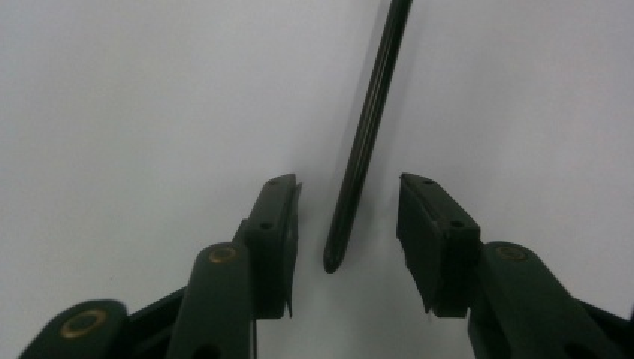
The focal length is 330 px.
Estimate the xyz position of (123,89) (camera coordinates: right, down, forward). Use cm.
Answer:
(-7.1, -3.3, 11.7)

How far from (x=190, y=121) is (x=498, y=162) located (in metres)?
0.115

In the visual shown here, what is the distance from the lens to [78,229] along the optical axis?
0.114 m

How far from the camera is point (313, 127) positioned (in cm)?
11.9

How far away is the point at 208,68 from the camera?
0.119 m

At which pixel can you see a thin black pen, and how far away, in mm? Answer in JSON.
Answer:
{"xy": [362, 142], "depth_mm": 114}

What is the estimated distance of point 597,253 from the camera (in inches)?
4.80

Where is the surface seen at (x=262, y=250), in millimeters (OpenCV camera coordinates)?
(-12, 15, 71)

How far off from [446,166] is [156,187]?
0.106 meters

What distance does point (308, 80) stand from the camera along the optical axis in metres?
0.120

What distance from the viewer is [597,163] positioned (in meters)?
0.124

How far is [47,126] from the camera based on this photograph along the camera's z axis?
11.5 cm

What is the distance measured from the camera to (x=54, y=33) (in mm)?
117

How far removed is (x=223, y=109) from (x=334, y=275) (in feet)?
0.238

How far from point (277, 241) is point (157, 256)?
6.7cm
